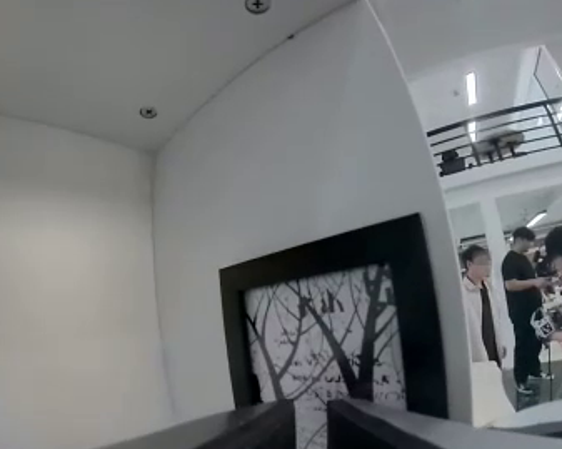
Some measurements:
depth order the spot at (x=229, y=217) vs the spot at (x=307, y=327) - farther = spot at (x=229, y=217)
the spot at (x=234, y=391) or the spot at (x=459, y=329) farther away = spot at (x=234, y=391)
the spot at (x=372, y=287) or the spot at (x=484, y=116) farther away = spot at (x=484, y=116)
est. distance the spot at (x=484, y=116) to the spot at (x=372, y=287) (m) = 5.106
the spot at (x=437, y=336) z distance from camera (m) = 0.078
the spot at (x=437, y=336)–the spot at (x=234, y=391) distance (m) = 0.117
